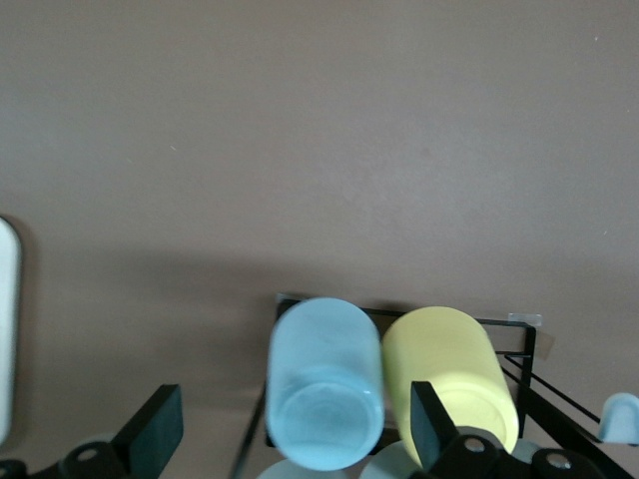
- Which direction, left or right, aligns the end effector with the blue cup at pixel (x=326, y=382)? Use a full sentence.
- The side of the gripper that the blue cup at pixel (x=326, y=382) is on is the right.
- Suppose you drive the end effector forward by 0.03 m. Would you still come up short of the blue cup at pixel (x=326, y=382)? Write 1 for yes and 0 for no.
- 0
